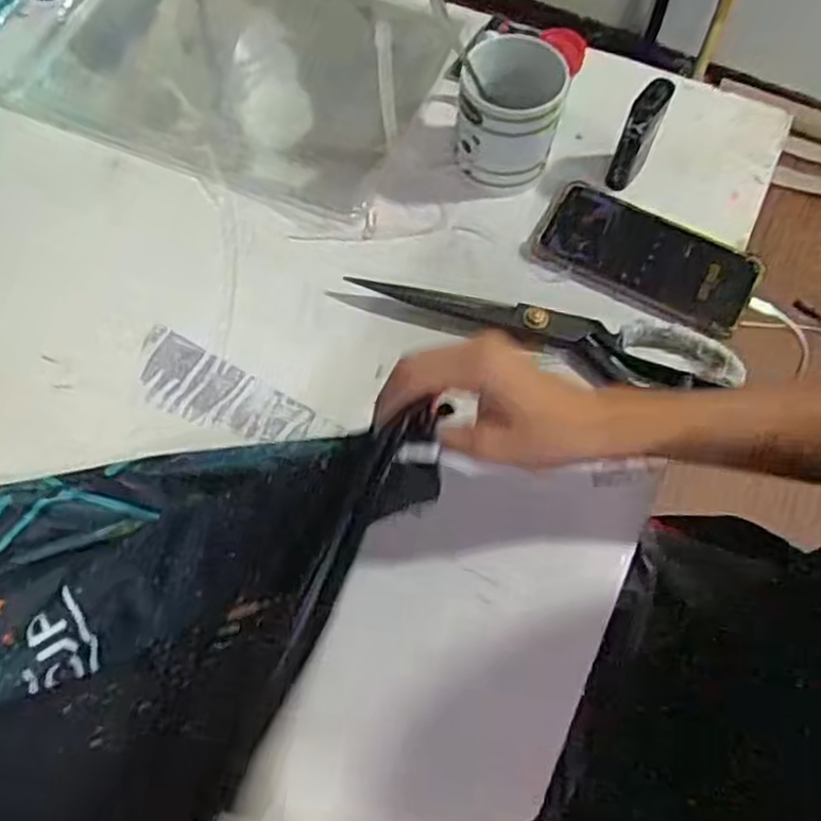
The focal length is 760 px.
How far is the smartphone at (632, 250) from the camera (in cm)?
60.3
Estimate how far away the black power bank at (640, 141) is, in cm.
59.8
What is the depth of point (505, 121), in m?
0.570
